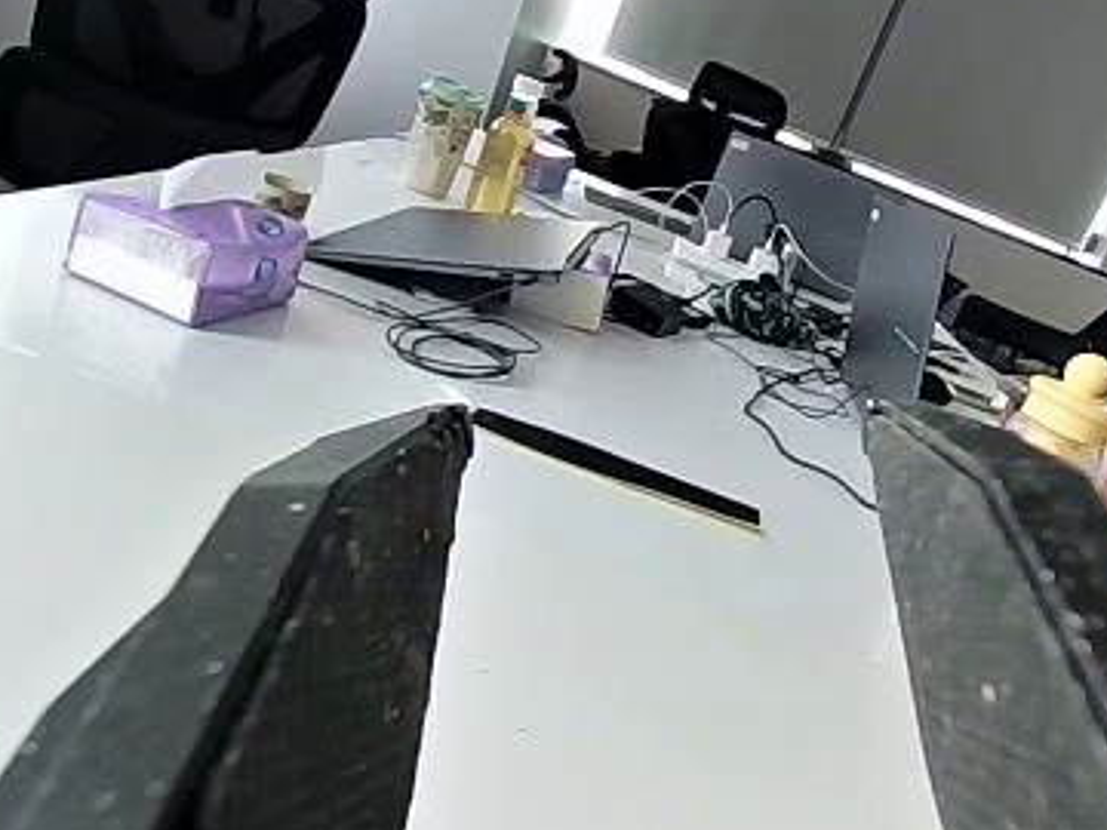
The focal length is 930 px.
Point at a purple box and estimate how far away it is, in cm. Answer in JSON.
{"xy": [226, 259], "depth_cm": 60.9}
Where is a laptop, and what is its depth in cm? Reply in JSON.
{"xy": [908, 244], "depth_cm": 96.0}
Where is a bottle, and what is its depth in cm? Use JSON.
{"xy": [511, 136], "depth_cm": 116.6}
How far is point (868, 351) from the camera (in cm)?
102.3
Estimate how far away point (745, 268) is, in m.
1.391
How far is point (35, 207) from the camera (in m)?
0.684
